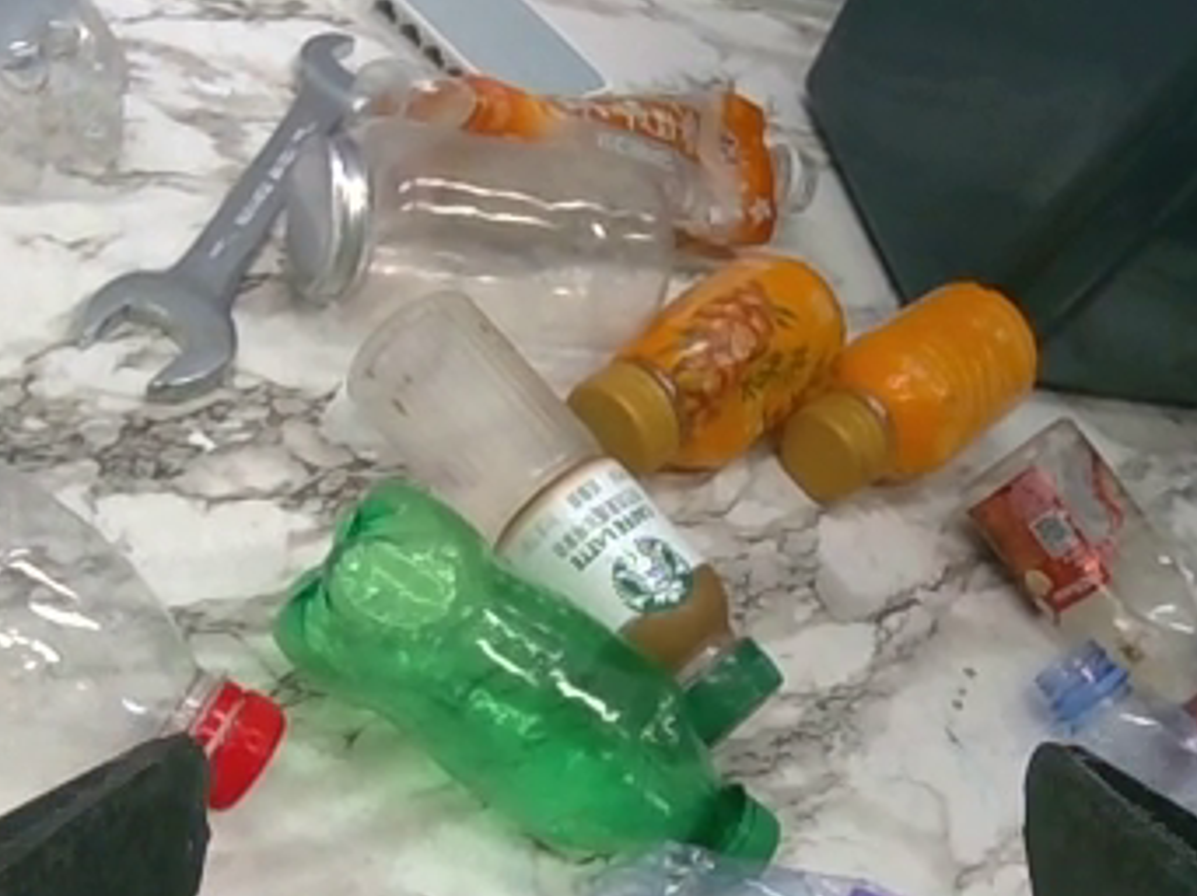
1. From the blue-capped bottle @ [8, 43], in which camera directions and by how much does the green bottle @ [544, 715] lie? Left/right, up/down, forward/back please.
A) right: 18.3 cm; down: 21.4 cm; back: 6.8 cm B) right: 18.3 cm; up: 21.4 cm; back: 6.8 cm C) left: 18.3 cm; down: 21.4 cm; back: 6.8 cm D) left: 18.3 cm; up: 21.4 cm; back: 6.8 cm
A) right: 18.3 cm; down: 21.4 cm; back: 6.8 cm
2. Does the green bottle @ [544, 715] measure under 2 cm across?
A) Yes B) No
B) No
